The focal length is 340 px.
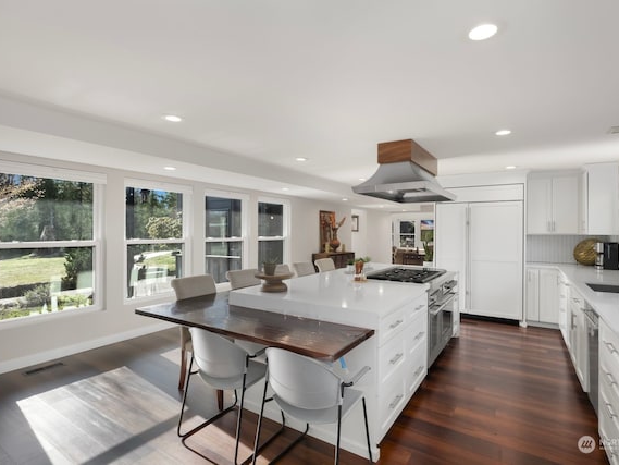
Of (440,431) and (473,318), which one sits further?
(473,318)

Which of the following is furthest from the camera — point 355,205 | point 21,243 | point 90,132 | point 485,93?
point 355,205

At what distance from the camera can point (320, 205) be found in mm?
8059

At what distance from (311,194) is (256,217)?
1.16m

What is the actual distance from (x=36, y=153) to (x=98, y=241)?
4.08 ft

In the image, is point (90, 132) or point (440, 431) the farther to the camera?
point (90, 132)

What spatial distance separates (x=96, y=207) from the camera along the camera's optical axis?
13.8 feet

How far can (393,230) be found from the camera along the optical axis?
39.9 ft

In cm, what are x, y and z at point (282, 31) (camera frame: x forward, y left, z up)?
(158, 12, 93)

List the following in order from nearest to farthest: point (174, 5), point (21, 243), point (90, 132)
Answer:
point (174, 5) → point (90, 132) → point (21, 243)

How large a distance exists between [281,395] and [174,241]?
3821 millimetres

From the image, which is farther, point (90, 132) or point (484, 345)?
point (484, 345)

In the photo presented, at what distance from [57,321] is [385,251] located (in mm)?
9780

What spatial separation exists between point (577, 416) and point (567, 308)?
5.08 ft

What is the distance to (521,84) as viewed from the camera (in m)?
2.10

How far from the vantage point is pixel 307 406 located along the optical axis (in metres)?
1.75

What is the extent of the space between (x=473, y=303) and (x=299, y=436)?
152 inches

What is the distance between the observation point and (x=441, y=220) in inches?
214

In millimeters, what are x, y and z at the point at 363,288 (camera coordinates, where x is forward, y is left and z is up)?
(2968, -482, -488)

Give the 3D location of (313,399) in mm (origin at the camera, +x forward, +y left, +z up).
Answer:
(1730, -24, -851)

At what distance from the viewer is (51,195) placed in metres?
3.81

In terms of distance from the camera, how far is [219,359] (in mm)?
2040

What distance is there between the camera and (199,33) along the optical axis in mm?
1609
